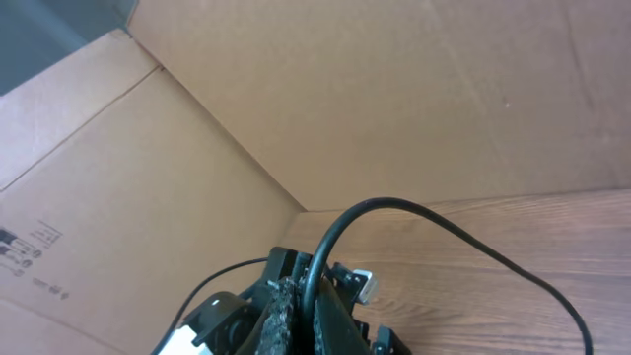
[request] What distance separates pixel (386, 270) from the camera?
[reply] 29.1 inches
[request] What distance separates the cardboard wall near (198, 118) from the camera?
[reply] 39.4 inches
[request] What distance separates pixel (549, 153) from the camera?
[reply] 21.3 inches
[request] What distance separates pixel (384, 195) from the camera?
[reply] 33.6 inches
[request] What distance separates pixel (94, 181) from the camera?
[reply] 31.3 inches
